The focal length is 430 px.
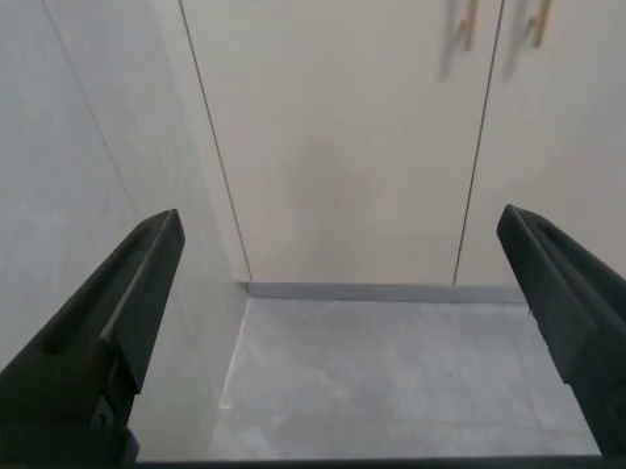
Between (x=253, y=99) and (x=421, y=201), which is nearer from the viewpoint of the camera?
(x=253, y=99)

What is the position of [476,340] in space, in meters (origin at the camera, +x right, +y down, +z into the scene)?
(0.322, 0.211, 0.849)

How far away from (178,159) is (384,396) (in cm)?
53.9

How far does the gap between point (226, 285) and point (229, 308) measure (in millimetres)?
48

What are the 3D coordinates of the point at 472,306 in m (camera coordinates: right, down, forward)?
(0.338, 0.154, 0.916)

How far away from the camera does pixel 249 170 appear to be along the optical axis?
696mm

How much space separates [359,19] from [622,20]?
1.030 ft

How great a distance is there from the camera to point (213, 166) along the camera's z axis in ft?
2.28

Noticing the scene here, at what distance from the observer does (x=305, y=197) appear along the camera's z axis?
0.72 metres

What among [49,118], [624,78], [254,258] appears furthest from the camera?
[254,258]

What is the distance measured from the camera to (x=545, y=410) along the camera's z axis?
731mm

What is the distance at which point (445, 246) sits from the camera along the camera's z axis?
0.77 metres

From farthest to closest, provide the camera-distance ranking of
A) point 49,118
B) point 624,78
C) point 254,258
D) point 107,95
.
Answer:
point 254,258 → point 624,78 → point 107,95 → point 49,118

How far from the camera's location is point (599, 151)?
62.6 cm

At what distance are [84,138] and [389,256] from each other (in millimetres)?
537

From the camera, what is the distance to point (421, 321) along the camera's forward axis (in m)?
0.90

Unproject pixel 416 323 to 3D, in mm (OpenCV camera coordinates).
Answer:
(212, 186, 893)

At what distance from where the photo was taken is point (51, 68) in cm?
38.5

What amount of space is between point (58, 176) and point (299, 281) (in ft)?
1.71

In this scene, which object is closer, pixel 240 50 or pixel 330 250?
pixel 240 50

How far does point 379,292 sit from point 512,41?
1.793ft

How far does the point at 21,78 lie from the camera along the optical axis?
35.3 cm

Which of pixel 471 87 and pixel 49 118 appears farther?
pixel 471 87
